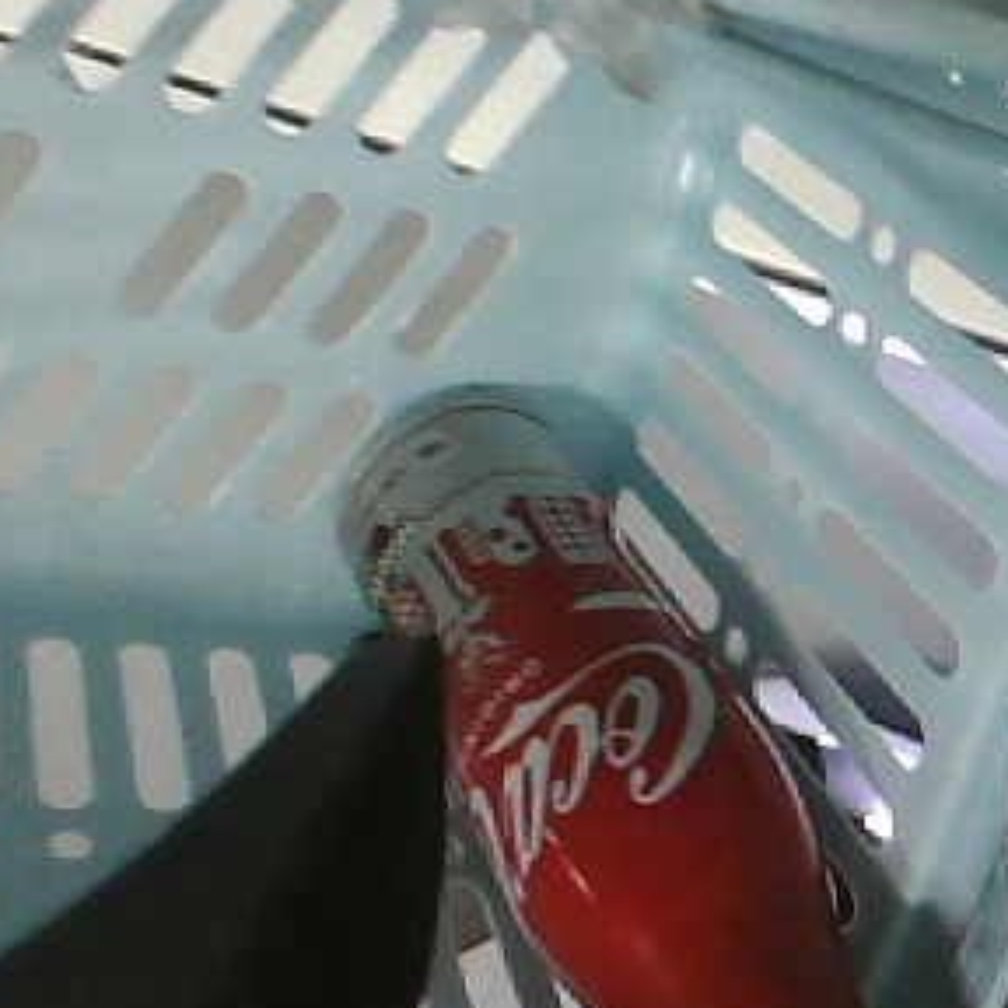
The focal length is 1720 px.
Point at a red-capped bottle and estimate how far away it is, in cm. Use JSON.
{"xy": [628, 792], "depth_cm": 26.2}
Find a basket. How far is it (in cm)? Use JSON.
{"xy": [124, 117], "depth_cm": 28.9}
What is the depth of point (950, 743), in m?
0.269
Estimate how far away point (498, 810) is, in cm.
26.2
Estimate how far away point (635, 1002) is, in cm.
24.4
